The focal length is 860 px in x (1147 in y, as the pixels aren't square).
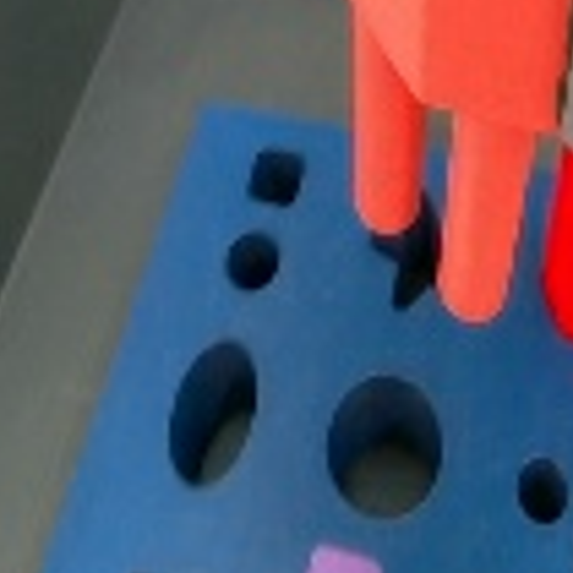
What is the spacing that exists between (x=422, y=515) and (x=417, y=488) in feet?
0.170

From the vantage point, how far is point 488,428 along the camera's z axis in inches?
12.65

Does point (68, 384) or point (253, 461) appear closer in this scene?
point (253, 461)

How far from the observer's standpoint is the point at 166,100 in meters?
0.470

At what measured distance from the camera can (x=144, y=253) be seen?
43.3cm

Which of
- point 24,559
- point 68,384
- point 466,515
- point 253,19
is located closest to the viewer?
point 466,515

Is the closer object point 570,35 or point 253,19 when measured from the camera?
point 570,35

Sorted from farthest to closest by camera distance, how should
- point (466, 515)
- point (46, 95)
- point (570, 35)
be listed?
1. point (46, 95)
2. point (466, 515)
3. point (570, 35)

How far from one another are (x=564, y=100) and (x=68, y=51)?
37.9 centimetres

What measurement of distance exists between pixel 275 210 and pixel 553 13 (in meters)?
0.254

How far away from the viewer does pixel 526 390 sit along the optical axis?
325 millimetres

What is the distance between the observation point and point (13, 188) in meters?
0.439

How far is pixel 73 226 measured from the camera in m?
0.445

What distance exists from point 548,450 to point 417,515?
0.052 meters

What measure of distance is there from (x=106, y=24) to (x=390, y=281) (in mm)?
229

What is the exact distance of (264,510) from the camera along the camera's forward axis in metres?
0.322

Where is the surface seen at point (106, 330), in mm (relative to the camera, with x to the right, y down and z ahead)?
(-83, 14, 420)

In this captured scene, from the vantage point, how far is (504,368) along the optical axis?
33.0 centimetres

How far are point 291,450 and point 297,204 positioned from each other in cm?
8.4

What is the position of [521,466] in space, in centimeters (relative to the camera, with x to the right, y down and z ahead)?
(8.6, 5.0, 31.4)

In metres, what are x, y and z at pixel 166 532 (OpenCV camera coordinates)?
(-0.042, 0.065, 0.325)

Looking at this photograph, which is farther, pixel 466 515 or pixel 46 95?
pixel 46 95

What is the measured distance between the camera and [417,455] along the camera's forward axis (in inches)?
14.54
